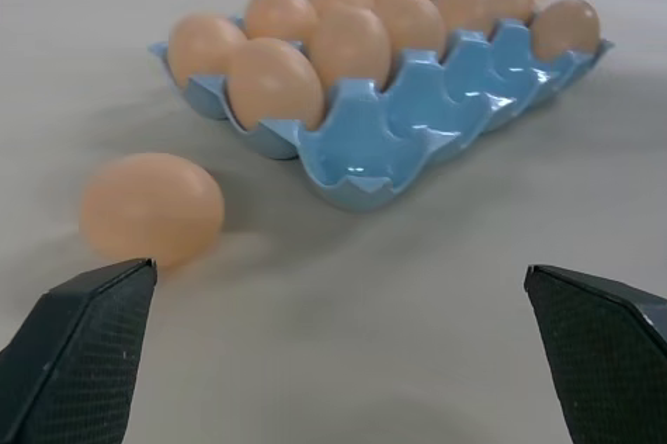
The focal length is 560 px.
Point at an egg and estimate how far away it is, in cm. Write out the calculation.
Pixel: (205, 40)
Edges: (167, 58), (242, 32)
Size in the image = sqrt((242 - 167)^2 + (58 - 32)^2) = 79 px
Physical size ≈ 3.6 cm
Distance from the camera = focal length * physical size / size in the image = 560 * 3.6 / 79 = 25.5 cm
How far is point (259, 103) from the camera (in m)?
0.227
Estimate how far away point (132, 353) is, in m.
0.090
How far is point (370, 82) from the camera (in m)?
0.238
